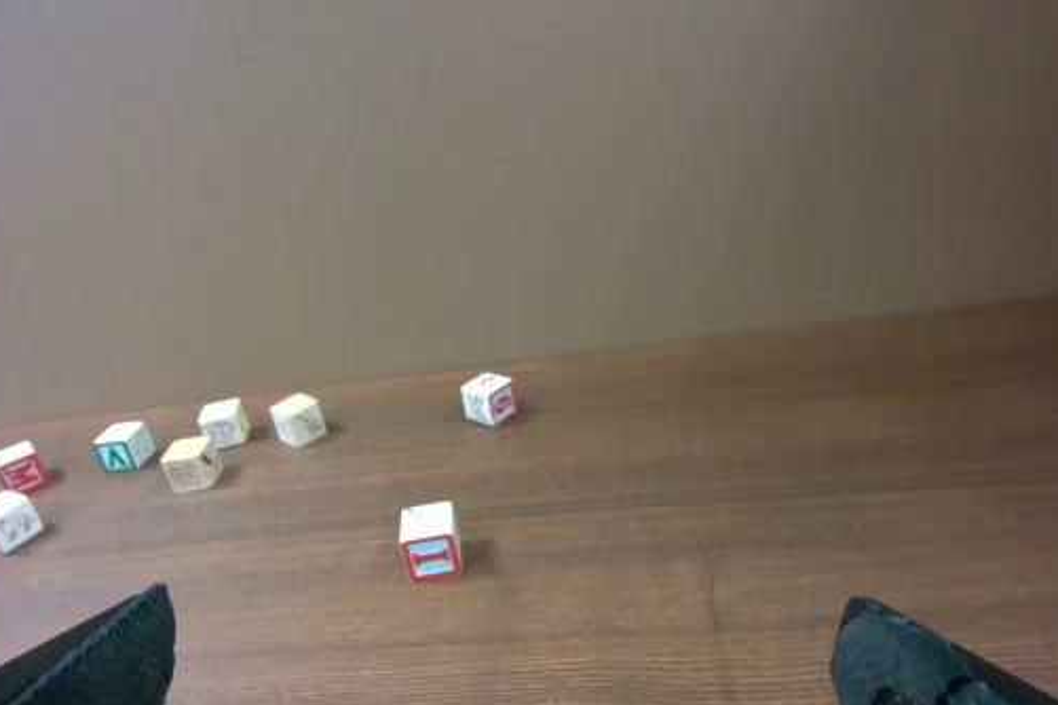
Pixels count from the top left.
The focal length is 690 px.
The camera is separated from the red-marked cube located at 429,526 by 38.4 centimetres.
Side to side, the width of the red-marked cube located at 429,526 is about 3.2 centimetres.
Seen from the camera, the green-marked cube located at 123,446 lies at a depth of 55.0 centimetres.
